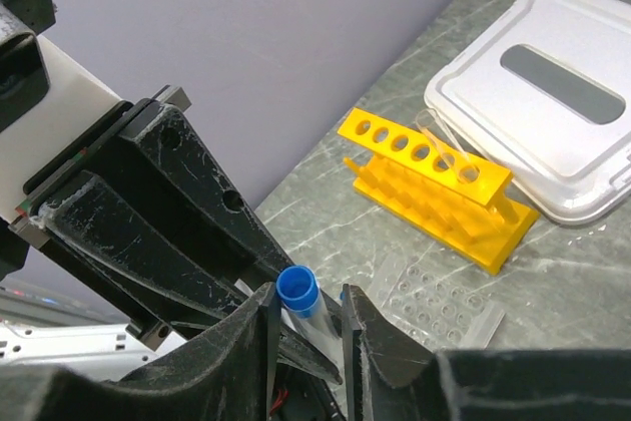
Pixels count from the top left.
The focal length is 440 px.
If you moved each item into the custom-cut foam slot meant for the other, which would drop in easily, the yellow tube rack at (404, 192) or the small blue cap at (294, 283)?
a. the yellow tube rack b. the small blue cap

b

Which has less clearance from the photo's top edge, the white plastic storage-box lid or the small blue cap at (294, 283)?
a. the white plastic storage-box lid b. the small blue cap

a

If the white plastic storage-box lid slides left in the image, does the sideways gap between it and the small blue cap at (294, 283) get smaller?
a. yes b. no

a

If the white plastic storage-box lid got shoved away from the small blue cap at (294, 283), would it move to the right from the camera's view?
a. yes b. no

a

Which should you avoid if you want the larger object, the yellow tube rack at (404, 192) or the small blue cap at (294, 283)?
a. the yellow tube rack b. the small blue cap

b

